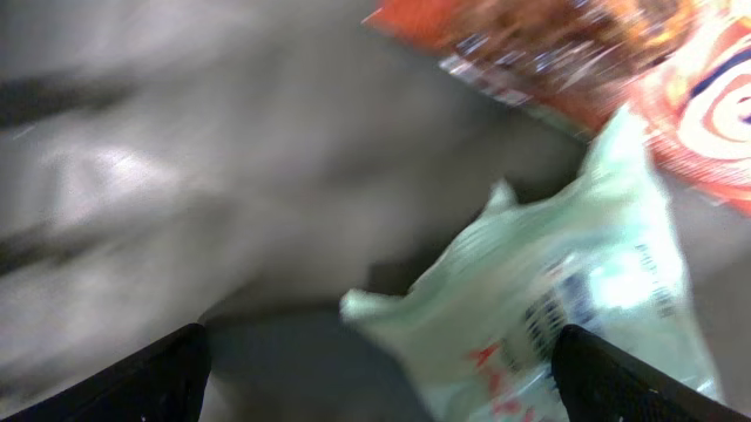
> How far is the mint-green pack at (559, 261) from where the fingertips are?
My estimate: 4.9 centimeters.
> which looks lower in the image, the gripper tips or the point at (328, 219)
The gripper tips are lower in the image.
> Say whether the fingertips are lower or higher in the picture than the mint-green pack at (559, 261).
In the picture, the fingertips appear lower than the mint-green pack at (559, 261).
